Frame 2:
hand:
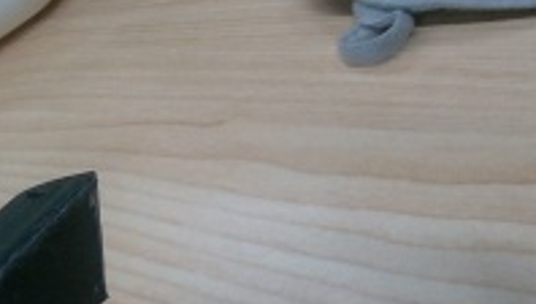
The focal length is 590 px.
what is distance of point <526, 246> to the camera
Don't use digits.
One hundred forty-six millimetres.
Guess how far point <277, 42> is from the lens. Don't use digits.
Two hundred thirty-three millimetres.
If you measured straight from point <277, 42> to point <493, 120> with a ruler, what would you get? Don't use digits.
Ninety-two millimetres.
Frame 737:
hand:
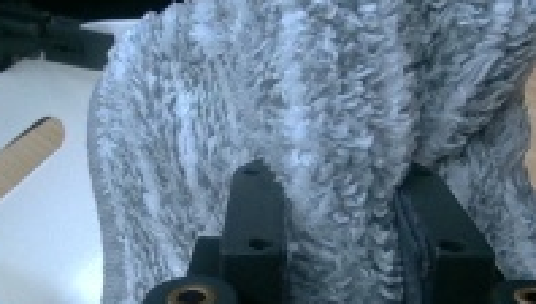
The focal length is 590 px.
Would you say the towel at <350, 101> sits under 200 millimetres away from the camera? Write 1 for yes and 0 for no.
1
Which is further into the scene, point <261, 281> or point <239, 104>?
Point <239, 104>.
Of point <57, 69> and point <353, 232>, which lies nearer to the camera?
Point <353, 232>.
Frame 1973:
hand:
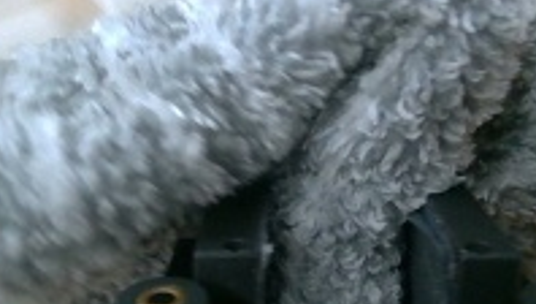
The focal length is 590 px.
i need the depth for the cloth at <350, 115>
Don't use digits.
Eighty millimetres.
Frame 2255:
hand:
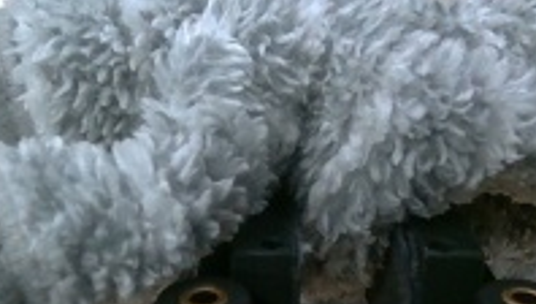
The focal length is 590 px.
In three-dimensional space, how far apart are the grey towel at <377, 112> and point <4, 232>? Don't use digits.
Forty-seven millimetres.
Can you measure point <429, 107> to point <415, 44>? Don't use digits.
Nine millimetres.
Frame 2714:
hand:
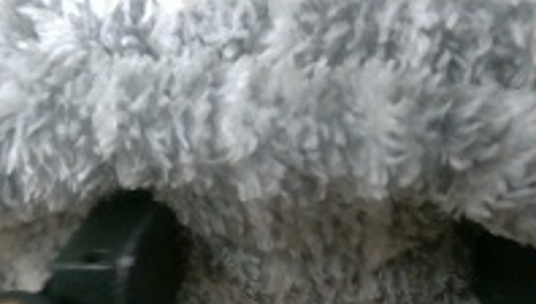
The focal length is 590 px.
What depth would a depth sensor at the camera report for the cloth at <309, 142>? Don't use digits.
Seventy millimetres.
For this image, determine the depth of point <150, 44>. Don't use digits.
Seventy-eight millimetres.
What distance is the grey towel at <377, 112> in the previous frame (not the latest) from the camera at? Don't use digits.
Seventy-four millimetres.
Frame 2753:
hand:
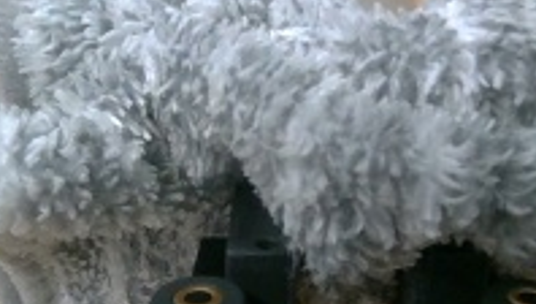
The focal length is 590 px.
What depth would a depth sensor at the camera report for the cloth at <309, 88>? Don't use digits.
Seventy-four millimetres.
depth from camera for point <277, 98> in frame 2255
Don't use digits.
Seventy-six millimetres.
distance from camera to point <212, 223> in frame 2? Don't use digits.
One hundred eighty-three millimetres.
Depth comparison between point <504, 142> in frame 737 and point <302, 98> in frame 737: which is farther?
Point <504, 142> in frame 737.
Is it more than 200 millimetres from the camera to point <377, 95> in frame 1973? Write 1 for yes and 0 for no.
0
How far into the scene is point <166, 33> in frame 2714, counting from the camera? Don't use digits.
Seventy-eight millimetres.
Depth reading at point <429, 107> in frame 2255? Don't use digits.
Seventy-three millimetres.
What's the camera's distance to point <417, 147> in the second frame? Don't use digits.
One hundred six millimetres.
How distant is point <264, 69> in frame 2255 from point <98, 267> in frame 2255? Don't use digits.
Thirty-one millimetres.
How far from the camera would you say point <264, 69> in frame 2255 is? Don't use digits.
Seventy-four millimetres.
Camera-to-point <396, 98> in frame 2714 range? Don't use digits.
Seventy-one millimetres.
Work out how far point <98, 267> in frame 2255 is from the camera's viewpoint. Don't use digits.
Sixty-nine millimetres.
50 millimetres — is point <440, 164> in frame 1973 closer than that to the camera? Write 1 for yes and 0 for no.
0
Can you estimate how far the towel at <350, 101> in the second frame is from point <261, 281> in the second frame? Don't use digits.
Thirty-four millimetres.
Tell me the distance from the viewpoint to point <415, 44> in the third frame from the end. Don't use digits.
Seventy-six millimetres.
